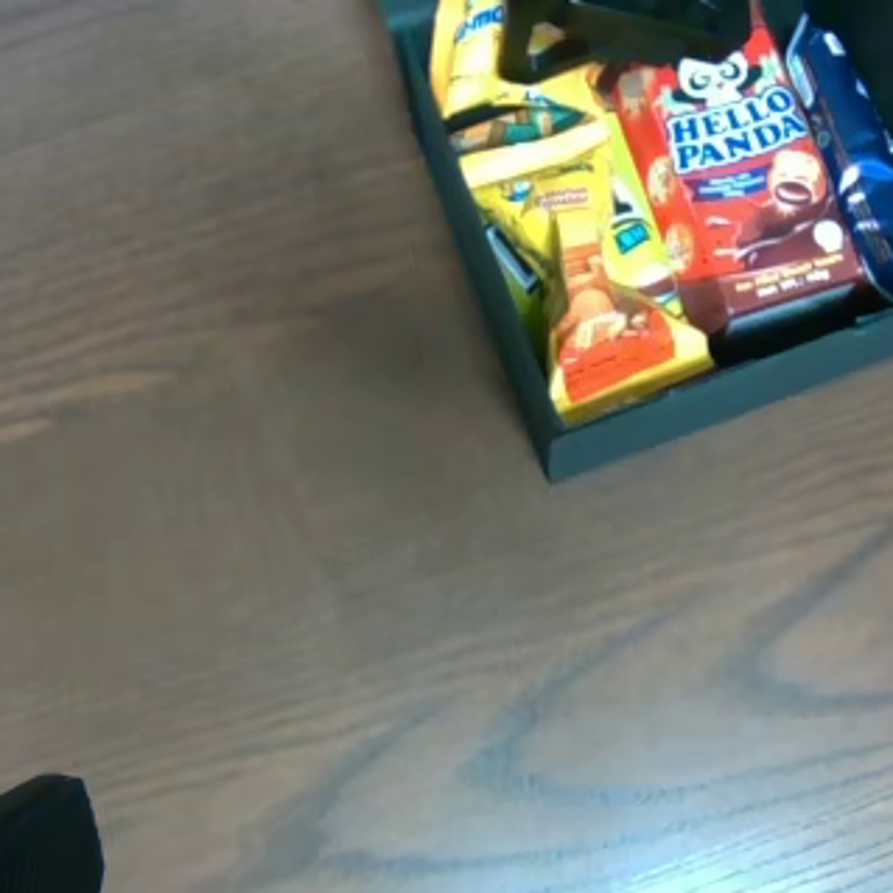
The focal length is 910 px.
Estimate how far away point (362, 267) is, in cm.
42.6
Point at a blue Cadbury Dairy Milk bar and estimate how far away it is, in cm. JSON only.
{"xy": [880, 200], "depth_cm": 38.0}
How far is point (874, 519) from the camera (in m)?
0.394
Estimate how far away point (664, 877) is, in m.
0.374
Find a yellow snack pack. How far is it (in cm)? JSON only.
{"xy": [502, 113], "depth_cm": 38.6}
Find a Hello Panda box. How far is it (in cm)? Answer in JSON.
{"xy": [762, 256], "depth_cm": 36.8}
